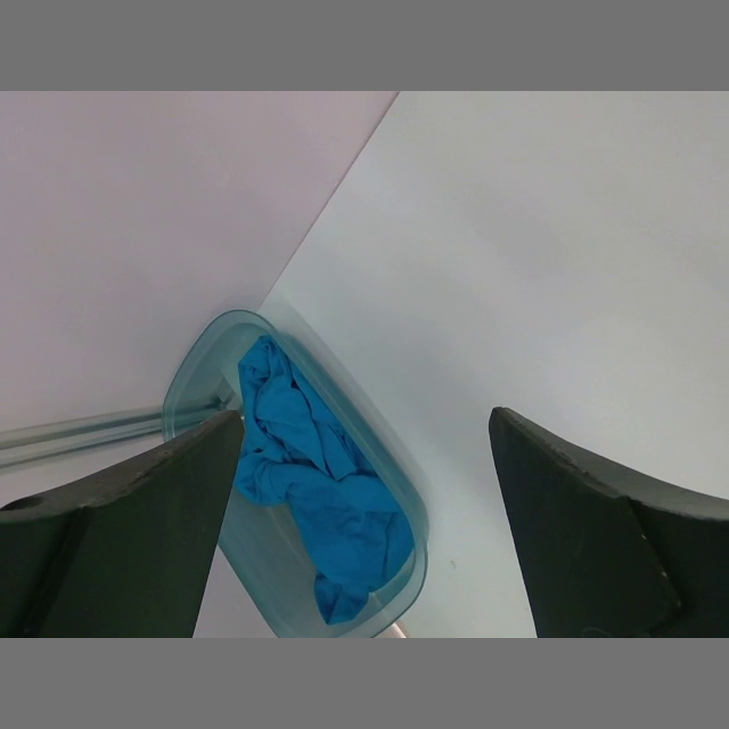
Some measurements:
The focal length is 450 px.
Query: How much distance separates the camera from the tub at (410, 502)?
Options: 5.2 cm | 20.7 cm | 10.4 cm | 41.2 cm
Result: 41.2 cm
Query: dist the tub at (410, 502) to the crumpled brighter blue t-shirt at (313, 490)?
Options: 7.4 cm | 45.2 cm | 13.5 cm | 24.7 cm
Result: 13.5 cm
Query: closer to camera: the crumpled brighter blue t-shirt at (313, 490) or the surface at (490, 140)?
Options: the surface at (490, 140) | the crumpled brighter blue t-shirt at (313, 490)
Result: the surface at (490, 140)
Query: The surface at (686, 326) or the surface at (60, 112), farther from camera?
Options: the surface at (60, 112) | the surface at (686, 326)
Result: the surface at (686, 326)
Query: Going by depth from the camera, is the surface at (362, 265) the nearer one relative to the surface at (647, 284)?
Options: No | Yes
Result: No
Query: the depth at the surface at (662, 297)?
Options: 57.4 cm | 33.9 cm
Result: 33.9 cm
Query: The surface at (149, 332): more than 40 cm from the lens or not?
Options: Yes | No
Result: Yes
